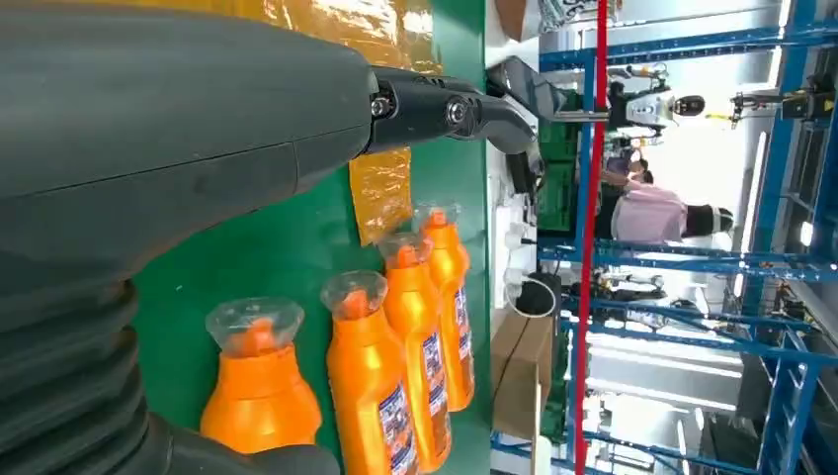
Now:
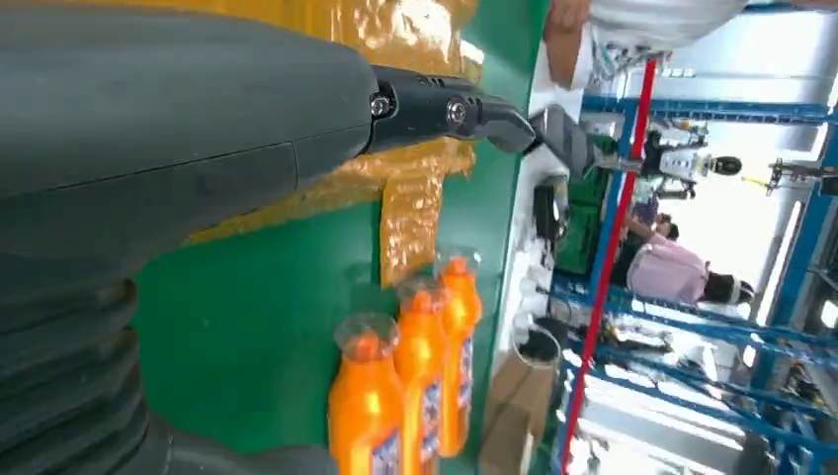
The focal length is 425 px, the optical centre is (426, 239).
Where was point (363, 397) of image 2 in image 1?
[360, 353]
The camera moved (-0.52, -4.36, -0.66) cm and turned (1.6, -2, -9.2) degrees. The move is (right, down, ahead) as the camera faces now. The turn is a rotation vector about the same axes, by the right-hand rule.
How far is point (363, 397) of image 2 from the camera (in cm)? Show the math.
In image 1: (360, 353)
Lens distortion: small
Without the rotation = (360, 353) rotated by (-1.6, 2, 9.2) degrees = (356, 354)
Parallax in y = 354 − 397 = -43 px
Pixels from centre = 354 − 239 = 115 px
Depth = (focal length × move down − pixels from centre × move ahead) ÷ parallax = (425 × (-4.36) − 115 × (-0.66)) ÷ (-43) = (-1853 − (-75.9)) ÷ (-43) = -1777.1 ÷ (-43) = 41.3 cm
